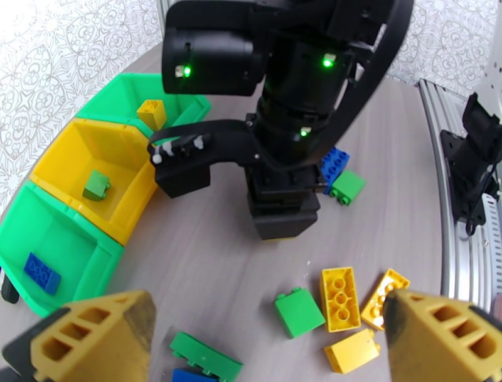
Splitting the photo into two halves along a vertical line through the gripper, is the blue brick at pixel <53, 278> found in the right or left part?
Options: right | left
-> left
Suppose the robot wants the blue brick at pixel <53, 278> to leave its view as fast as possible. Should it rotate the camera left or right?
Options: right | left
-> right
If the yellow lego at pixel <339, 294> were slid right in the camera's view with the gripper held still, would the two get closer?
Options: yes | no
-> no
